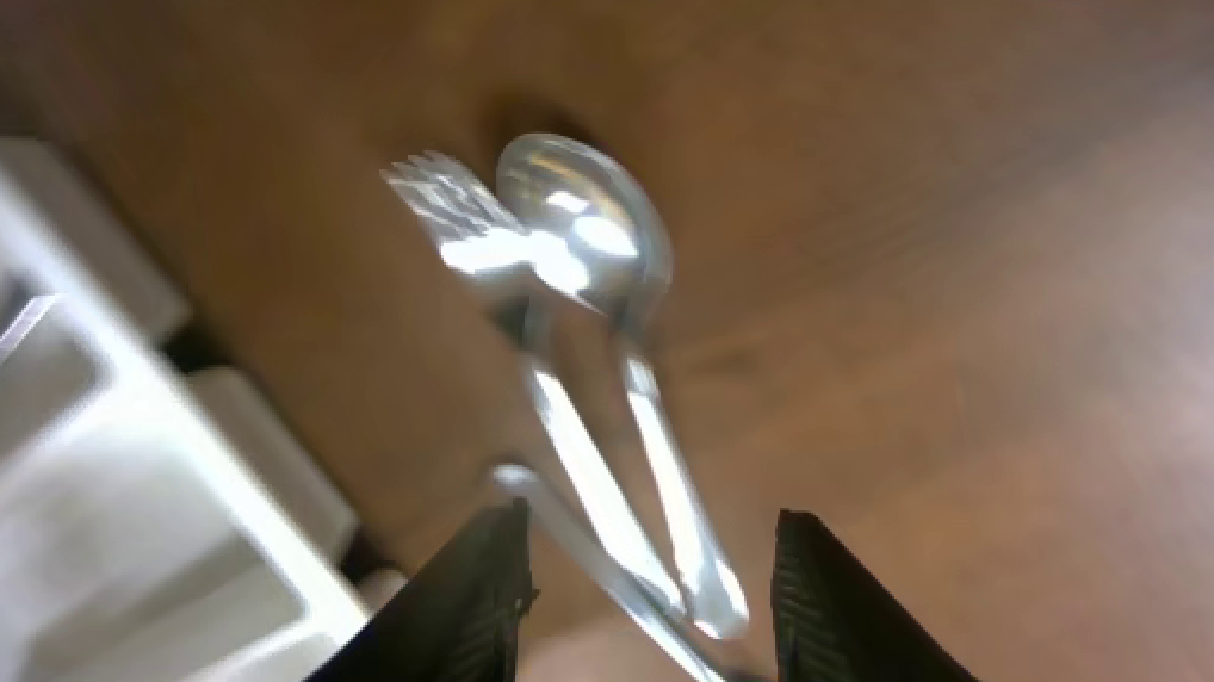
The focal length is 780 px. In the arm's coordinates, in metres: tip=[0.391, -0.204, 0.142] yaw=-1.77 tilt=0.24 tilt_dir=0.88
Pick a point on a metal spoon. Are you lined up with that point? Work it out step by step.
Metal spoon: at (568, 191)
Spot straight below the gripper: (748, 224)
Error right in the picture ≈ -0.056 m
Error up in the picture ≈ 0.009 m
Picture right, in the arm's axes = (cos(yaw), sin(yaw)) = (cos(-1.77), sin(-1.77)) = (-0.198, -0.980)
Picture up, in the arm's axes = (-sin(yaw), cos(yaw)) = (0.980, -0.198)
Move = error right * picture right + error up * picture up = -0.056 * (-0.198, -0.980) + 0.009 * (0.980, -0.198) = (0.020, 0.053) m
Target = tip + move = (0.391, -0.204) + (0.020, 0.053) = (0.411, -0.151) m
Length of the move = sqrt(0.020^2 + 0.053^2) = 0.057 m
Lined up (within 0.02 m)? 0.057 >= 0.02, so no
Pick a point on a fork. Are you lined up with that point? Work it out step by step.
Fork: at (473, 230)
Spot straight below the gripper: (748, 224)
Error right in the picture ≈ -0.090 m
Error up in the picture ≈ -0.007 m
Picture right, in the arm's axes = (cos(yaw), sin(yaw)) = (cos(-1.77), sin(-1.77)) = (-0.198, -0.980)
Picture up, in the arm's axes = (-sin(yaw), cos(yaw)) = (0.980, -0.198)
Move = error right * picture right + error up * picture up = -0.090 * (-0.198, -0.980) + (-0.007) * (0.980, -0.198) = (0.011, 0.090) m
Target = tip + move = (0.391, -0.204) + (0.011, 0.090) = (0.402, -0.114) m
Length of the move = sqrt(0.011^2 + 0.090^2) = 0.091 m
Lined up (within 0.02 m)? 0.091 >= 0.02, so no
